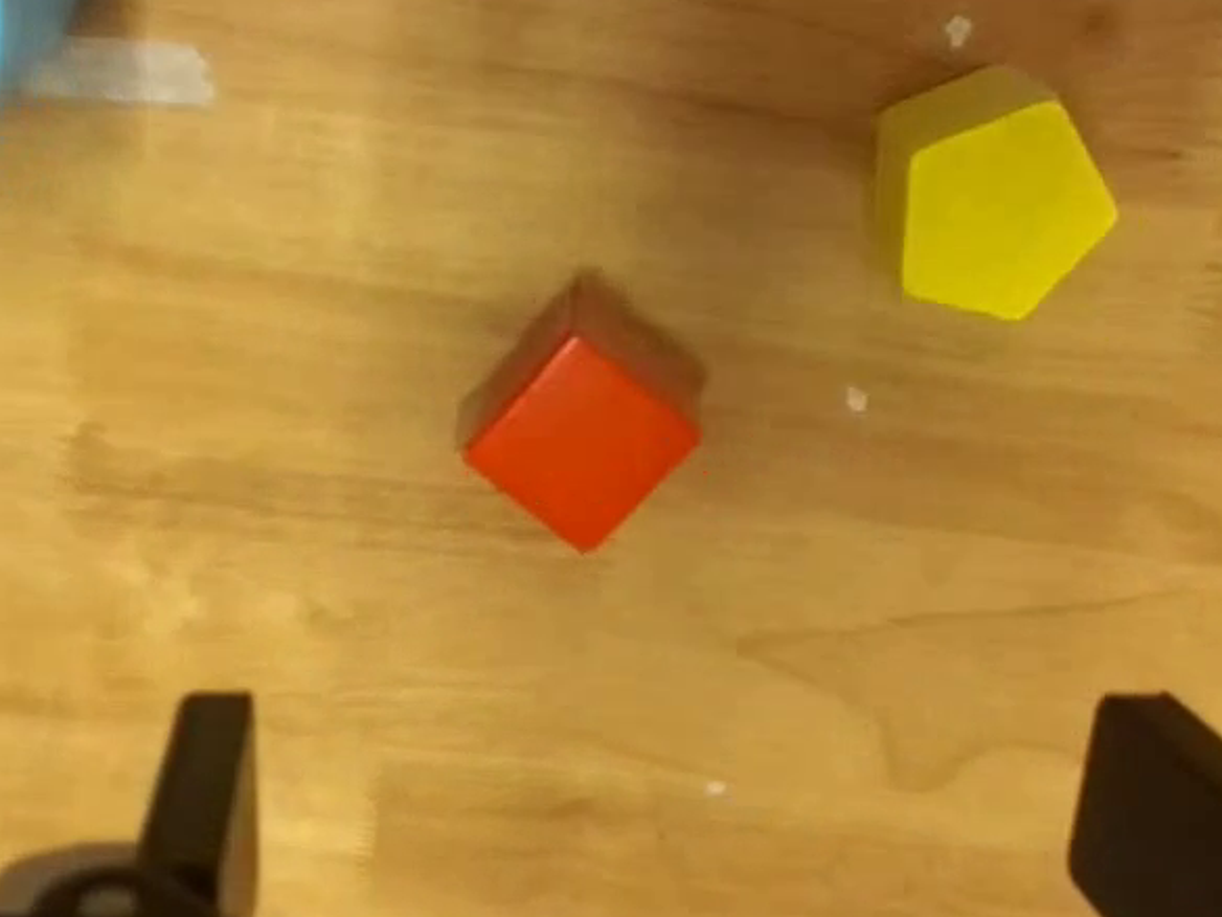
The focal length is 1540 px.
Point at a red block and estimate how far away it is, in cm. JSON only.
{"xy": [582, 434], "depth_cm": 31.4}
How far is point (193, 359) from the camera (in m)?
0.35
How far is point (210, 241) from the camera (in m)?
0.34
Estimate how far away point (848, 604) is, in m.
0.36
